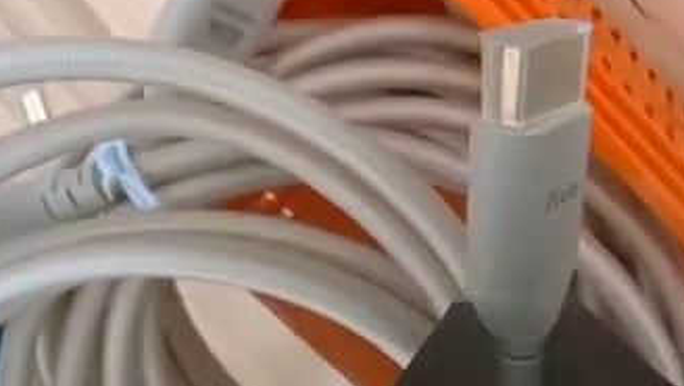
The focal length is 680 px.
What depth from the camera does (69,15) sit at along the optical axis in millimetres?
284

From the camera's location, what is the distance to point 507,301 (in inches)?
3.42

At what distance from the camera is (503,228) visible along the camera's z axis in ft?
0.275

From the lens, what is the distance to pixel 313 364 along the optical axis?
0.335 meters

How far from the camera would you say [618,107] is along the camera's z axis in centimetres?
12.2
